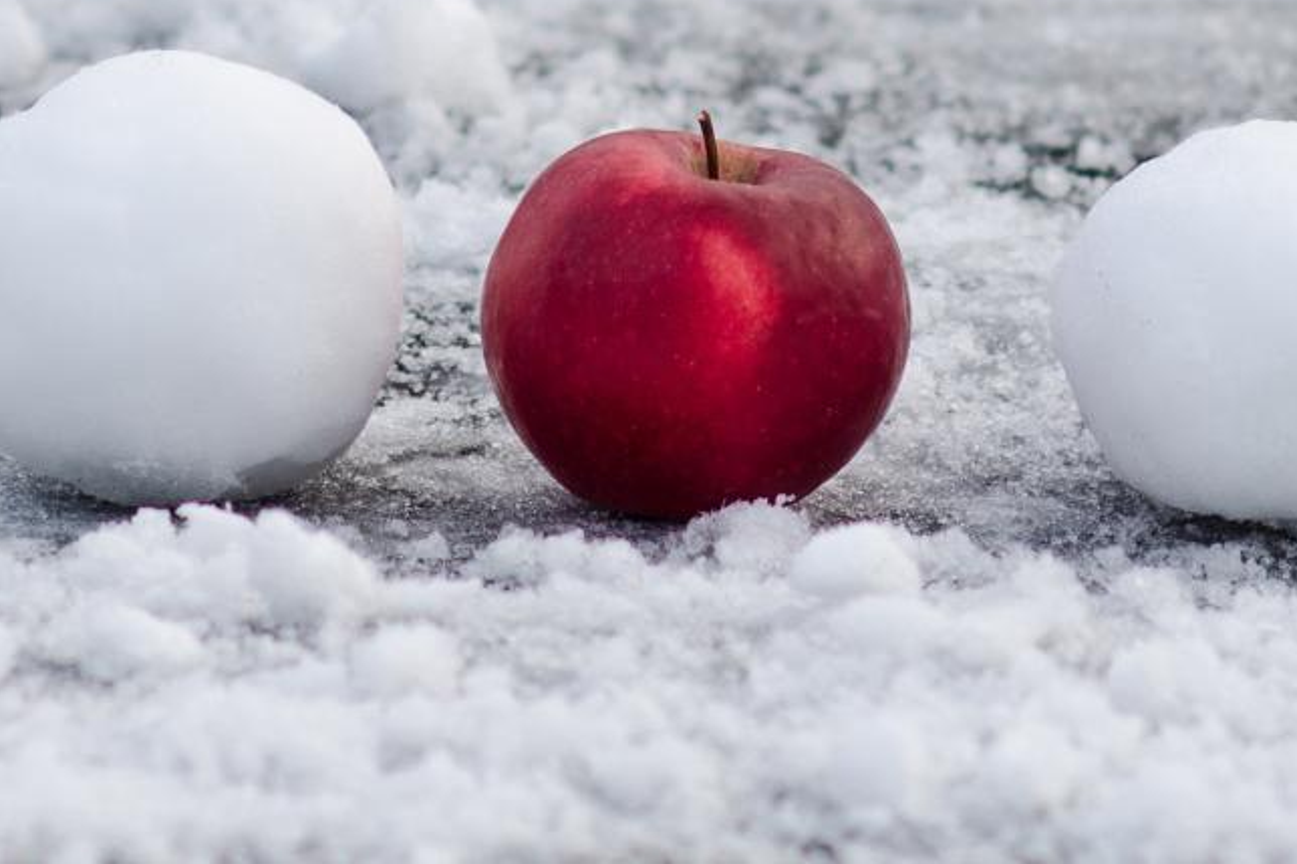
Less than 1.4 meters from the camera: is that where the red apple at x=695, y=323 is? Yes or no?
Yes.
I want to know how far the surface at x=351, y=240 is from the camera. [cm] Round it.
71 centimeters.
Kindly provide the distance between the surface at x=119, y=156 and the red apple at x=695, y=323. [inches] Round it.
4 inches.
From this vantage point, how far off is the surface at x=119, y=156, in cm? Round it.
70 centimeters.
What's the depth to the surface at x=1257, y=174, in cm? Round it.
71 centimeters.
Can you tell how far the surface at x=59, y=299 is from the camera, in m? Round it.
0.69 meters.
